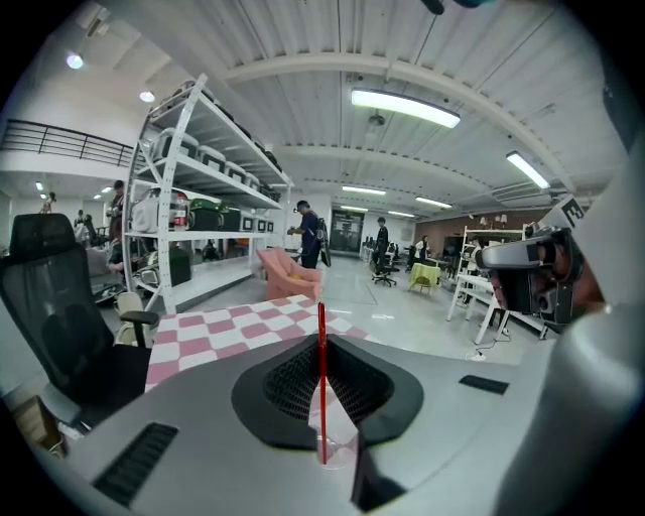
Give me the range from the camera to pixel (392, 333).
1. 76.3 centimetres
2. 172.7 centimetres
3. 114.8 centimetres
2
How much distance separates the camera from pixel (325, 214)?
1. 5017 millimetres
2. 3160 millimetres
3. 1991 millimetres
1
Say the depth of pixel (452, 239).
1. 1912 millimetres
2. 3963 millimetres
2
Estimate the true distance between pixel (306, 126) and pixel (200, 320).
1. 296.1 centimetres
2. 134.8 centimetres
1
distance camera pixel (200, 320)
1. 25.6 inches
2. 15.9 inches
2
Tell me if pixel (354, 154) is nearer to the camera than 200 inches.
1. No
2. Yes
2
